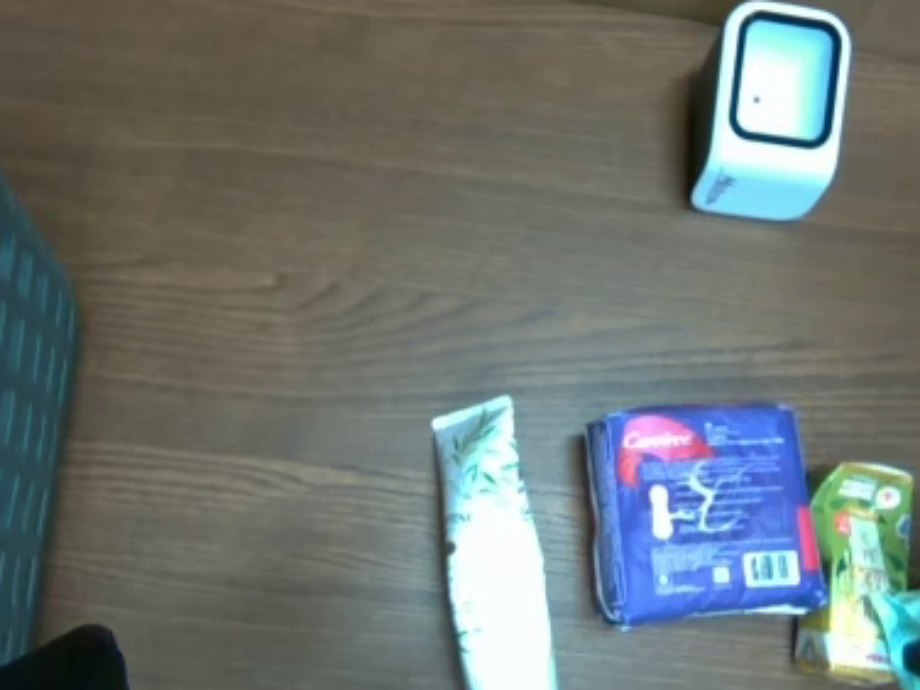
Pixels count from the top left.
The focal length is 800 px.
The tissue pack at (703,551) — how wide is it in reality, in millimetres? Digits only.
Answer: 125
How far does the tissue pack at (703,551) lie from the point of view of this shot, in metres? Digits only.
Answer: 0.456
